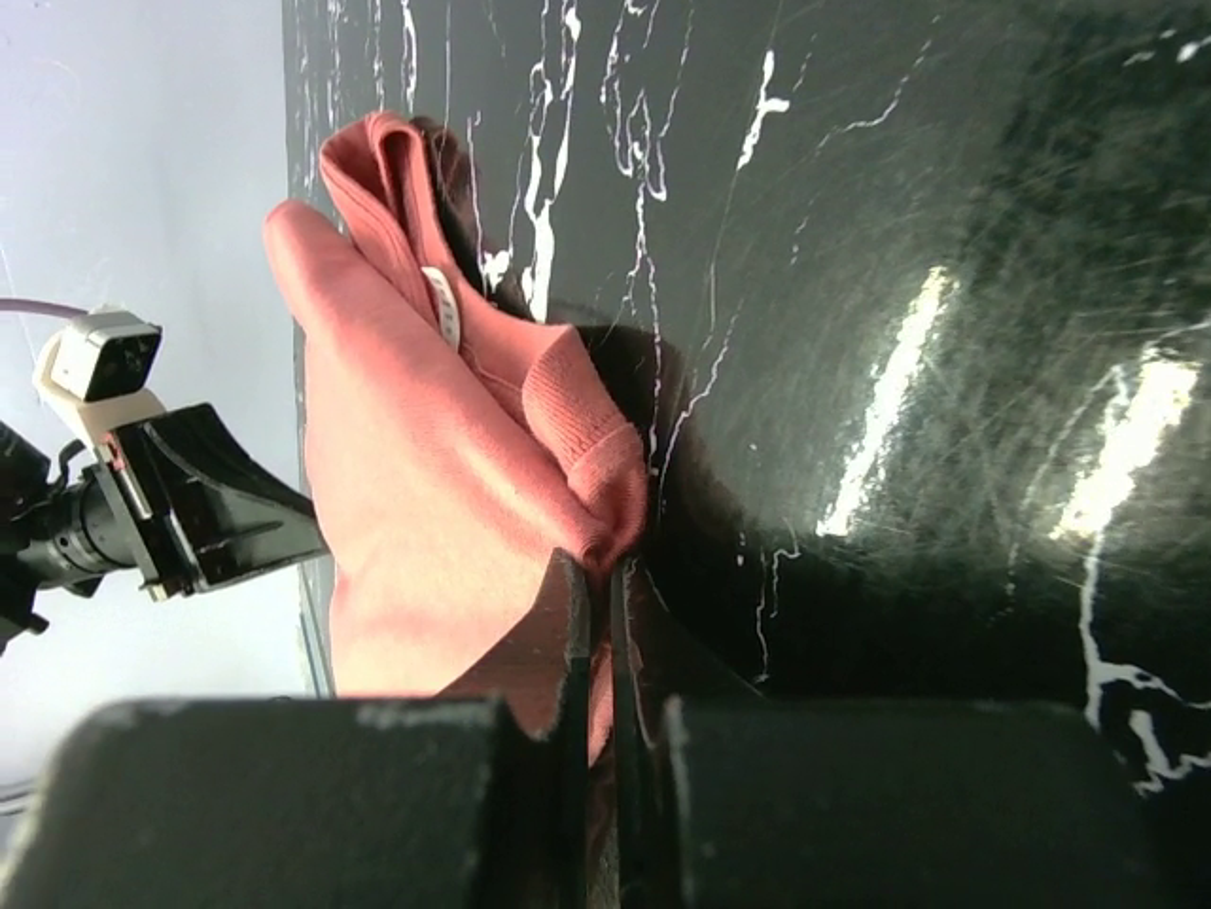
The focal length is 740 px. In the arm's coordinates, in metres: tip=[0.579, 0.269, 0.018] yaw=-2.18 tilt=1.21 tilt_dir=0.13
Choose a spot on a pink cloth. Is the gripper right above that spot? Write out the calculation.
Pink cloth: pixel (473, 459)
Where the gripper would land: (633, 555)
Offset right in the picture: about -0.037 m
Offset up in the picture: about 0.018 m
Picture right, in the arm's axes = (cos(yaw), sin(yaw)) = (cos(-2.18), sin(-2.18)) = (-0.572, -0.820)
Picture up, in the arm's axes = (-sin(yaw), cos(yaw)) = (0.820, -0.572)
Move = offset right * picture right + offset up * picture up = -0.037 * (-0.572, -0.820) + 0.018 * (0.820, -0.572) = (0.036, 0.020) m
Goal = tip + move = (0.579, 0.269) + (0.036, 0.020) = (0.615, 0.289) m
Length of the move = sqrt(0.036^2 + 0.020^2) = 0.041 m
Lined up (within 0.02 m)? 0.041 >= 0.02, so no
